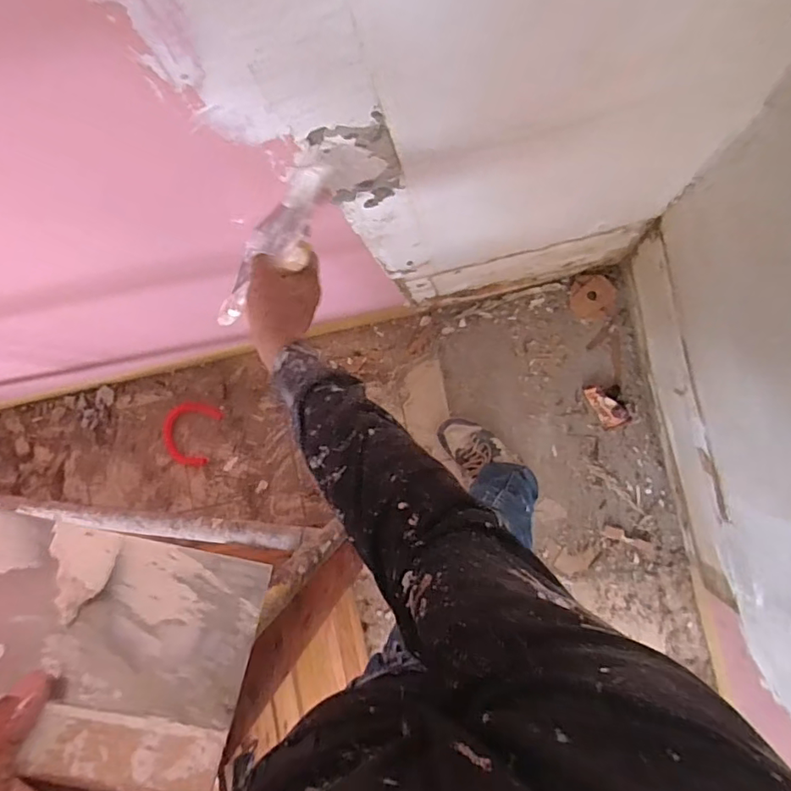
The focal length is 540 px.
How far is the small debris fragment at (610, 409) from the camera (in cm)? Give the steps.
Endpoints: (594, 385), (615, 429)
Actual size ≈ 11.2 cm
Size in pixels = √((615 - 594)² + (429 - 385)²) = 49 px
Depth = focal length · actual size / size in pixels = 540 · 11.2 / 49 = 123.4 cm
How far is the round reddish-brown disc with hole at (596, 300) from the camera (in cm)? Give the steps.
Endpoints: (568, 297), (617, 297)
Actual size ≈ 11.6 cm
Size in pixels = 617 - 568 = 49 px
Depth = focal length · actual size / size in pixels = 540 · 11.6 / 49 = 127.8 cm
